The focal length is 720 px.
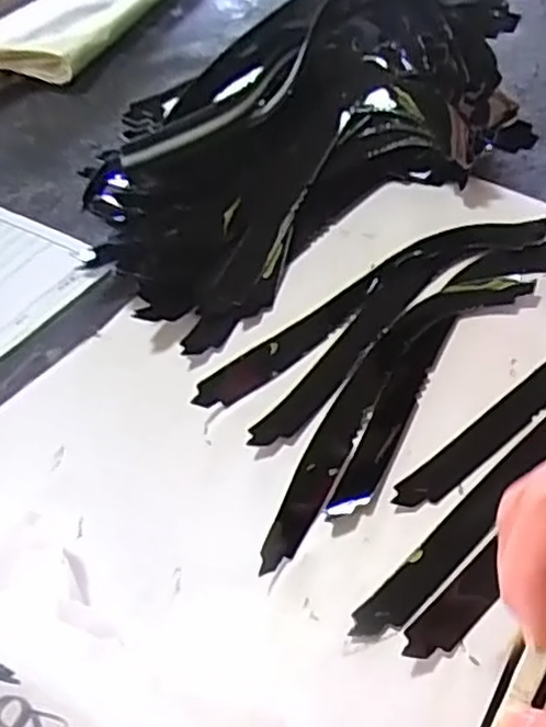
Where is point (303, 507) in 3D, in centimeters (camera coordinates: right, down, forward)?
(1.4, 6.6, 32.3)

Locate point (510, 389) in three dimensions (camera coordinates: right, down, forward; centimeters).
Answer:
(11.5, 1.3, 33.8)

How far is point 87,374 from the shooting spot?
1.323ft

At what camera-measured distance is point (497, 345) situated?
0.360m

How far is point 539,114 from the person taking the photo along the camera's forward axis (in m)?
0.494

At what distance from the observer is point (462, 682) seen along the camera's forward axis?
247 mm

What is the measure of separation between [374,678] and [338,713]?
2.1 centimetres

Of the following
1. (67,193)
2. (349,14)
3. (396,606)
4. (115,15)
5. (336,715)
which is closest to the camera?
(336,715)

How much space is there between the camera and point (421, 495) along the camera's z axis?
30.4 cm

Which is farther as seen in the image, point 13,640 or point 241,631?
point 241,631

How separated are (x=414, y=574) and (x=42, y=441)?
196 millimetres

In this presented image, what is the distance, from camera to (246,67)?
478 millimetres

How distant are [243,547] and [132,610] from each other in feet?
0.168

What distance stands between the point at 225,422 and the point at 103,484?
6.3 cm

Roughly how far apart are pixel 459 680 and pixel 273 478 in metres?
0.126

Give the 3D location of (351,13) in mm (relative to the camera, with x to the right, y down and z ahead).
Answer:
(48, -186, 437)

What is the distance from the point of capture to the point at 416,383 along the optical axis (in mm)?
353

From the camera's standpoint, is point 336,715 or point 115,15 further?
point 115,15

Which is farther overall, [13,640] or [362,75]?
[362,75]

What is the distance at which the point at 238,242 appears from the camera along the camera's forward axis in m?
0.426

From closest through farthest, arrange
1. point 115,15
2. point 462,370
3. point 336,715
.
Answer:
1. point 336,715
2. point 462,370
3. point 115,15

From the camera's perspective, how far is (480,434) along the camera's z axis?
32.2 centimetres

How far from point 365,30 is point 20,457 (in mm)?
295
